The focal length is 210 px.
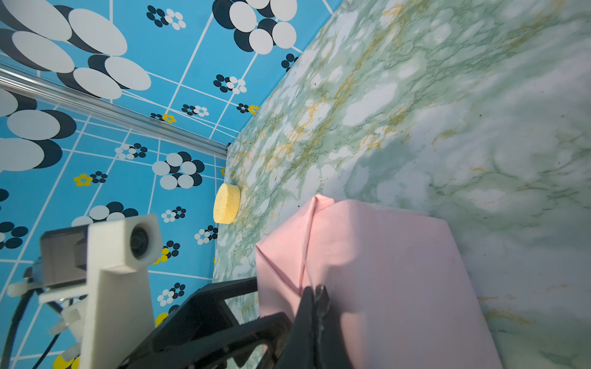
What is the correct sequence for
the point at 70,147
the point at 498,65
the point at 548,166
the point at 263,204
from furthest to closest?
the point at 70,147 → the point at 263,204 → the point at 498,65 → the point at 548,166

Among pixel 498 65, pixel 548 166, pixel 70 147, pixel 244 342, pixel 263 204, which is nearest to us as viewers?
pixel 244 342

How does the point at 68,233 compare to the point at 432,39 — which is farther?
the point at 432,39

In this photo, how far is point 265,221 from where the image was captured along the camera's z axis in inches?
16.42

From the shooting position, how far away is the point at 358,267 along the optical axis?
9.0 cm

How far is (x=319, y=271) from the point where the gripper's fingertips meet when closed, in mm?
11

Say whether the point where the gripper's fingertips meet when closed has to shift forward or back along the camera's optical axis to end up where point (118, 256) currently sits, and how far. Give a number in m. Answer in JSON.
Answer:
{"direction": "forward", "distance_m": 0.022}

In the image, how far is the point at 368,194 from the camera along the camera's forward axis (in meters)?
0.25

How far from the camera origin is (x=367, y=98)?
28.2 cm

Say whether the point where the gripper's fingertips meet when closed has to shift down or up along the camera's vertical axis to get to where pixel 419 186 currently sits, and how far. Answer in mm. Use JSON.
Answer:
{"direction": "up", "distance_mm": 44}

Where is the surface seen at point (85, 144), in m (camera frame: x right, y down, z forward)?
(-0.612, -0.088, 0.552)

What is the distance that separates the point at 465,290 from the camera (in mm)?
137

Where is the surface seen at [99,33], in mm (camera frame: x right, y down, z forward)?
(-465, -296, 447)

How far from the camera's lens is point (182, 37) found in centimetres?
46.6

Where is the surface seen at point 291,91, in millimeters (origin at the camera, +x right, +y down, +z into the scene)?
(-48, -185, 461)

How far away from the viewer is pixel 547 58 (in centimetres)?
15.4

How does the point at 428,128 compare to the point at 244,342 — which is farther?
the point at 428,128

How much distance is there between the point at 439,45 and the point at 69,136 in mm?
833

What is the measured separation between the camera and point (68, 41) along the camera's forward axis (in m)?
0.46

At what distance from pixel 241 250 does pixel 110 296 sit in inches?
14.43

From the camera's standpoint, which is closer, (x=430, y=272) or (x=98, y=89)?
(x=430, y=272)

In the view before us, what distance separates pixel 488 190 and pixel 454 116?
72 mm

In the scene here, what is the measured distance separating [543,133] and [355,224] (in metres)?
0.16

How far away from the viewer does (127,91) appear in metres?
0.57

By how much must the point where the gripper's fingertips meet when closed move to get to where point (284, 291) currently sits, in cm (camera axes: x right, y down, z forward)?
(-1.6, 1.1, 2.7)

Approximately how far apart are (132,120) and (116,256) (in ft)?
2.31

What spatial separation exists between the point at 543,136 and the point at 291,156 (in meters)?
0.33
